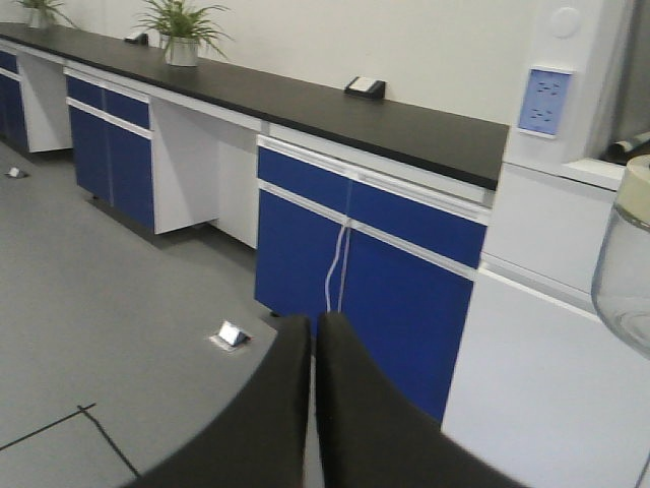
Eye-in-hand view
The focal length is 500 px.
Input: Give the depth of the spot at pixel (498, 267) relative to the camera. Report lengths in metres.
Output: 0.99m.
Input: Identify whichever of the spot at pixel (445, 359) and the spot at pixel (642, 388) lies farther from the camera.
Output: The spot at pixel (445, 359).
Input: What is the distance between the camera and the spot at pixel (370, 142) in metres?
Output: 1.30m.
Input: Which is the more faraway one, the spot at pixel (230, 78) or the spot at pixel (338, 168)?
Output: The spot at pixel (230, 78).
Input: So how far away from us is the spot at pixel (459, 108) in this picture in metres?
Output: 1.90m.
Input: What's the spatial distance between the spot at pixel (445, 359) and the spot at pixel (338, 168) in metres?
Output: 0.58m.
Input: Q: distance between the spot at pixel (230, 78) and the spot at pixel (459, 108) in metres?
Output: 0.96m.
